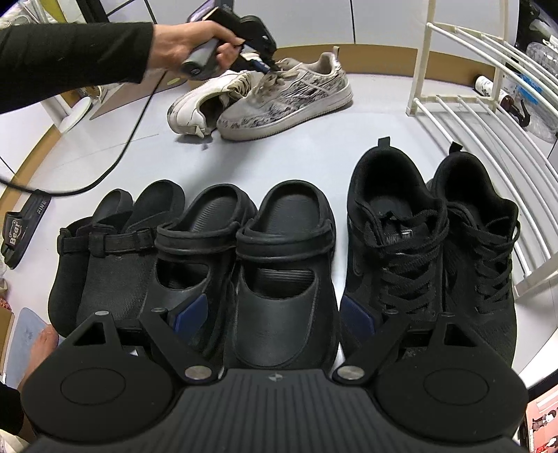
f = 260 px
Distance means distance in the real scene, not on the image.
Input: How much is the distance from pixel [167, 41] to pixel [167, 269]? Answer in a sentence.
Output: Pixel [167, 269] lies at a distance from pixel [167, 41] of about 295 millimeters.
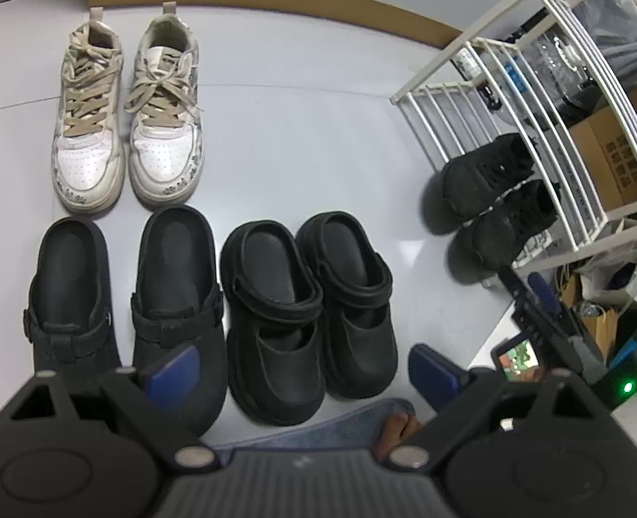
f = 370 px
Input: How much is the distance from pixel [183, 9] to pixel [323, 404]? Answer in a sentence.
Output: Pixel [323, 404] lies at a distance from pixel [183, 9] of about 748 millimeters.
